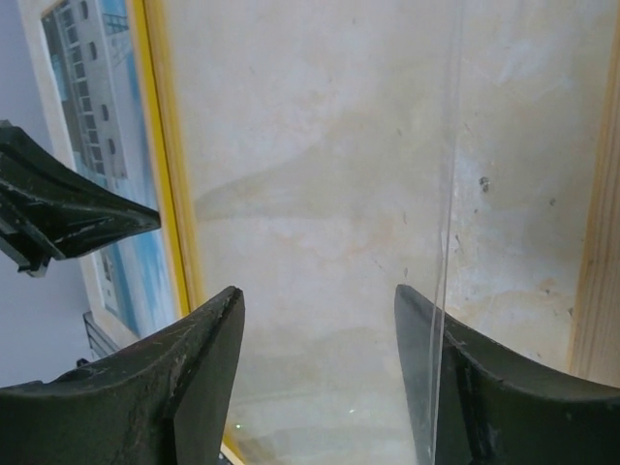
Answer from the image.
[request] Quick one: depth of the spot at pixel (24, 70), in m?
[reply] 0.690 metres, roughly.
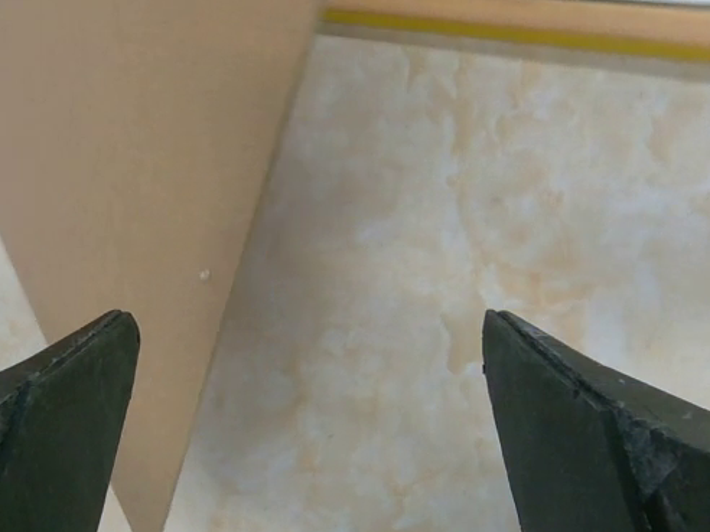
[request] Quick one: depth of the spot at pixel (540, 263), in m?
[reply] 0.303 metres, roughly.
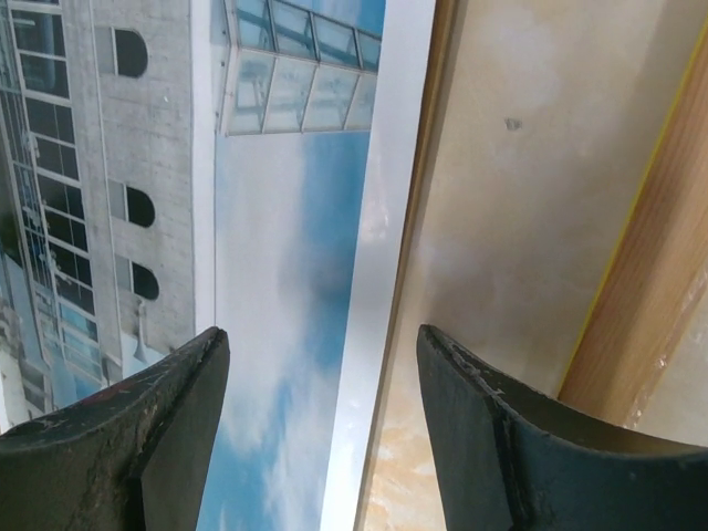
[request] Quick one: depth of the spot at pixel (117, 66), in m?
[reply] 0.176 metres, roughly.
